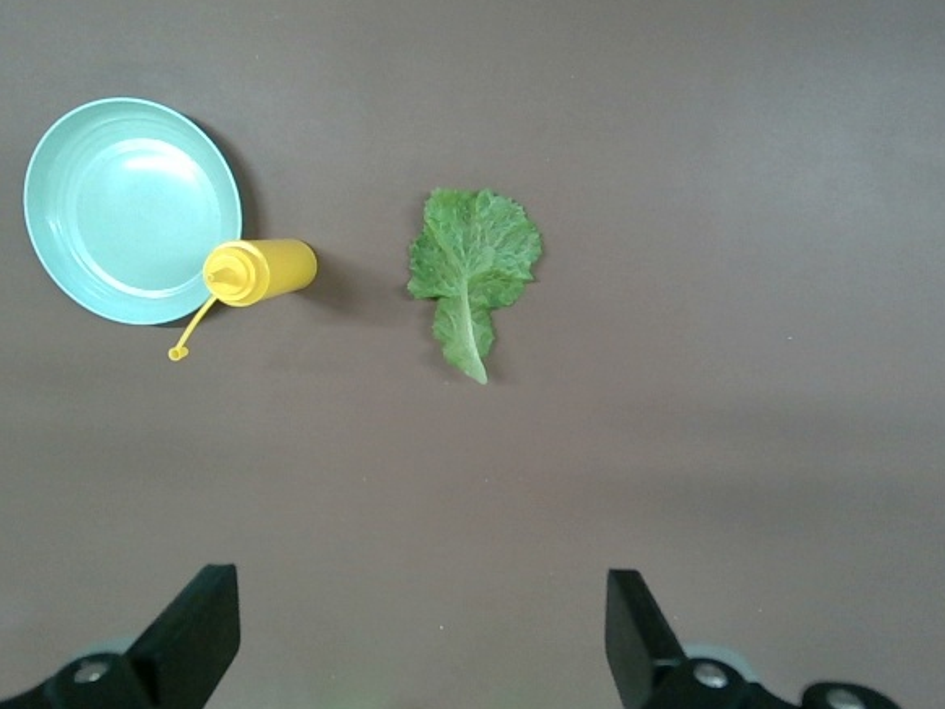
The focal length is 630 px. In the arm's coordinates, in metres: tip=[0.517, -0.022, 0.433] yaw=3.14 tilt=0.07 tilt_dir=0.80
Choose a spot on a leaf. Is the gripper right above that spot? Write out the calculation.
Leaf: pixel (474, 253)
Where the gripper would land: (476, 346)
Gap right in the image ≈ 0.000 m
Gap up in the image ≈ 0.081 m
Image right, in the arm's axes = (cos(yaw), sin(yaw)) = (cos(3.14), sin(3.14)) = (-1.000, 0.002)
Image up, in the arm's axes = (-sin(yaw), cos(yaw)) = (-0.002, -1.000)
Move = gap right × image right + gap up × image up = 0.000 × (-1.000, 0.002) + 0.081 × (-0.002, -1.000) = (0.000, -0.081) m
Goal = tip + move = (0.517, -0.022) + (0.000, -0.081) = (0.517, -0.103) m
Distance to move = √(0.000² + (-0.081)²) = 0.081 m
Lined up (within 0.02 m)? 0.081 ≥ 0.02, so no
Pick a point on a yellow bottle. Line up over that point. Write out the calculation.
Yellow bottle: pixel (244, 271)
Where the gripper would land: (476, 346)
Gap right in the image ≈ -0.156 m
Gap up in the image ≈ 0.073 m
Image right, in the arm's axes = (cos(yaw), sin(yaw)) = (cos(3.14), sin(3.14)) = (-1.000, 0.002)
Image up, in the arm's axes = (-sin(yaw), cos(yaw)) = (-0.002, -1.000)
Move = gap right × image right + gap up × image up = -0.156 × (-1.000, 0.002) + 0.073 × (-0.002, -1.000) = (0.156, -0.073) m
Goal = tip + move = (0.517, -0.022) + (0.156, -0.073) = (0.673, -0.095) m
Distance to move = √(0.156² + (-0.073)²) = 0.172 m
Lined up to begin with (within 0.02 m)? 0.172 ≥ 0.02, so no
